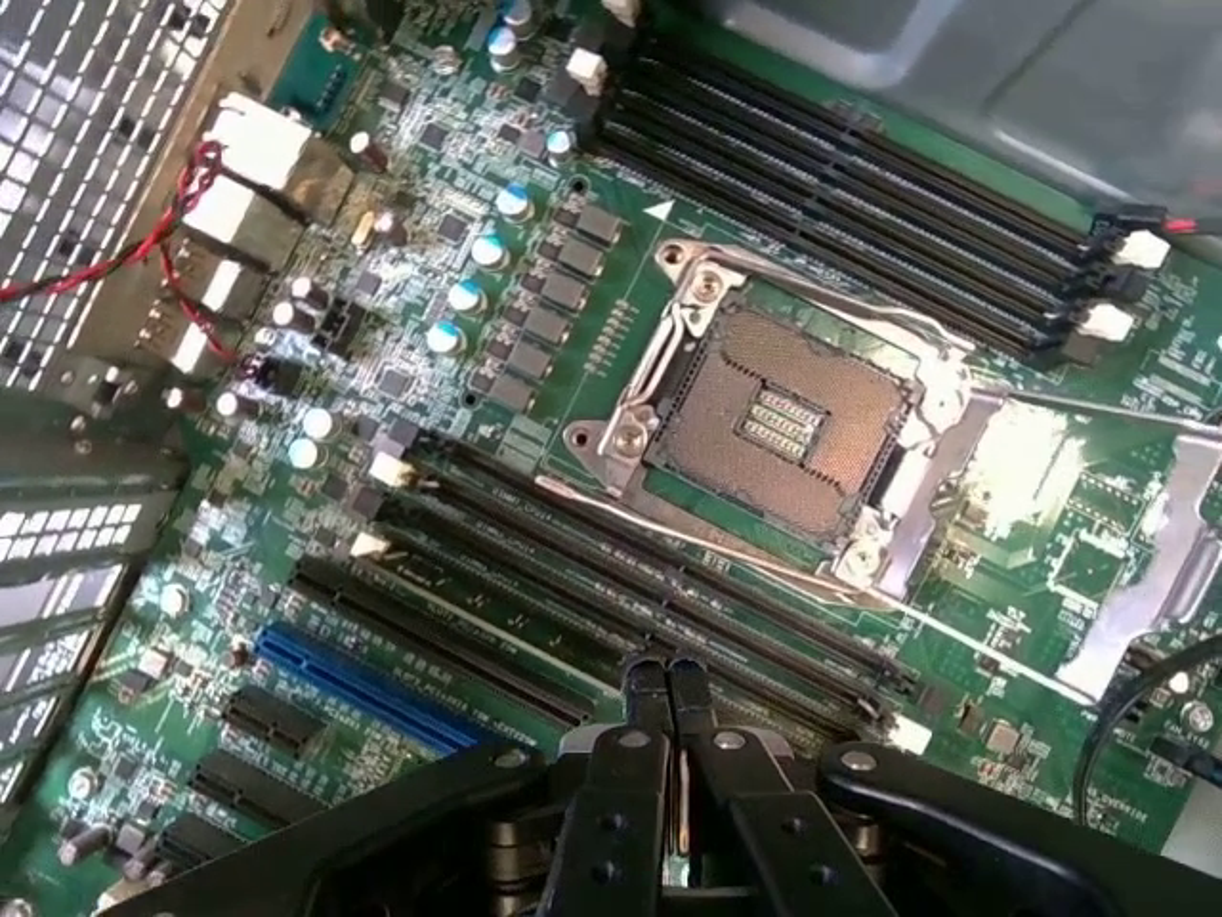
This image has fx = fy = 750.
the empty CPU socket at (783, 411) depth estimate: 20.3 cm
estimated width of the empty CPU socket at (783, 411): 5.8 cm
